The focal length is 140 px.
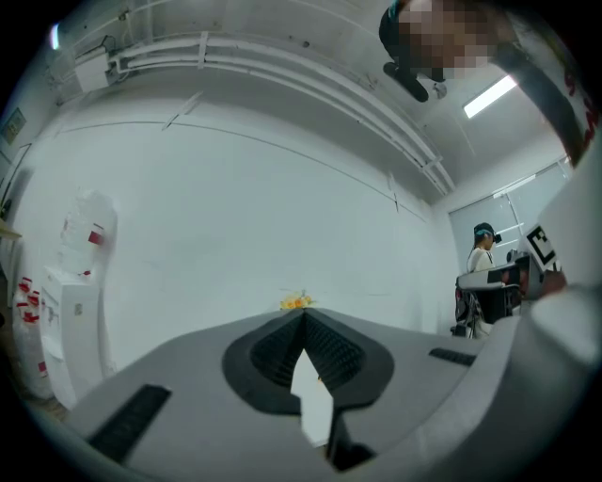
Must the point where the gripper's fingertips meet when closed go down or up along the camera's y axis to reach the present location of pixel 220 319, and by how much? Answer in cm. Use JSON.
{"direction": "down", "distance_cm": 33.8}

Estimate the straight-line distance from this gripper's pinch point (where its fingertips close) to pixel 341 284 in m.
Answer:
0.86

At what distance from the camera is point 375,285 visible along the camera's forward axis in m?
1.01

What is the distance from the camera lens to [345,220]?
1.07 metres

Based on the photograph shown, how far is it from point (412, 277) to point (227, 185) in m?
1.85

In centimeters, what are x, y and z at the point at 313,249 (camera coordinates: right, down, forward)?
(7.1, 6.0, 89.0)

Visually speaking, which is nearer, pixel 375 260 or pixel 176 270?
pixel 176 270

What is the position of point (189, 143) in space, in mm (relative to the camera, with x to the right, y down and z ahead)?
(-807, -687, 737)

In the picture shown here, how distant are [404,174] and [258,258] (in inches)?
103.26

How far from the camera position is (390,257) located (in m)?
1.18

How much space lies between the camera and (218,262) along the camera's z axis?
65.5 cm

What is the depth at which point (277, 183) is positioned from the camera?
3.024 feet

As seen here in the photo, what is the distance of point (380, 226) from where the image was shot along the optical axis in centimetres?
123.6

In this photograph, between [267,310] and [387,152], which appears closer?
[267,310]

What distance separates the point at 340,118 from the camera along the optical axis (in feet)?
5.36

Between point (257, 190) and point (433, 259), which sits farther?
point (433, 259)

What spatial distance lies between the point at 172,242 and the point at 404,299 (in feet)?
5.99

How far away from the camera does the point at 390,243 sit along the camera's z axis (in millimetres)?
1236

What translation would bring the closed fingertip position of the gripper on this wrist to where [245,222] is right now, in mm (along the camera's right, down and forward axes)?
(-332, -149, 656)

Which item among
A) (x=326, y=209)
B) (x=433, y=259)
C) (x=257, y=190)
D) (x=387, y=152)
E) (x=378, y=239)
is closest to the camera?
(x=257, y=190)

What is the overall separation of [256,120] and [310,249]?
4.180 ft

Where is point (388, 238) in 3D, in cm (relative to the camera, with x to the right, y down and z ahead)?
(81.8, -0.8, 123.7)

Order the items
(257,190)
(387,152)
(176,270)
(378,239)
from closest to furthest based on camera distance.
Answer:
(176,270), (257,190), (378,239), (387,152)

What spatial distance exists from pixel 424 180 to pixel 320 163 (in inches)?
101.47

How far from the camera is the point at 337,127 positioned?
1.54 metres

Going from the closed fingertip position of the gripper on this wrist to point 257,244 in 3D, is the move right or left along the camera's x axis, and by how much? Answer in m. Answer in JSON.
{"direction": "left", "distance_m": 0.257}

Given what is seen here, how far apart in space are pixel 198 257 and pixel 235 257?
7.46 inches
